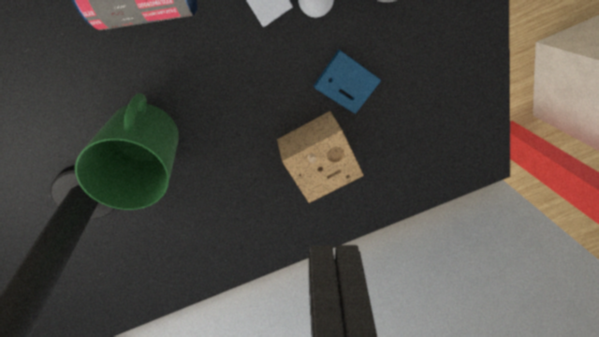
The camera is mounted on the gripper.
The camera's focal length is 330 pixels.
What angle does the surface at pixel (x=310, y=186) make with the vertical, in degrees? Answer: 90°
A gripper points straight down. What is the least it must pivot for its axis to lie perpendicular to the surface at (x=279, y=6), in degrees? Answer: 0°
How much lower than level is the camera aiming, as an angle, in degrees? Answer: 56°
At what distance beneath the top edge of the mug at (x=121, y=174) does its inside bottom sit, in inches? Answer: 4 inches
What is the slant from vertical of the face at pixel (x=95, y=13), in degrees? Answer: 60°
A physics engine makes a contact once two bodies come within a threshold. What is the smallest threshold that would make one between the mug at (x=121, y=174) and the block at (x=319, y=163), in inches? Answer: 6 inches
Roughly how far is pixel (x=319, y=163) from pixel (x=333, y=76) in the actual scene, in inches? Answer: 5 inches
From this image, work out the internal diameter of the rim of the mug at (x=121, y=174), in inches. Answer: 4 inches
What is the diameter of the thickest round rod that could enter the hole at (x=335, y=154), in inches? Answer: 1 inch
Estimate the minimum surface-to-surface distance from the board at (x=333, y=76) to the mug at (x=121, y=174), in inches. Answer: 8 inches
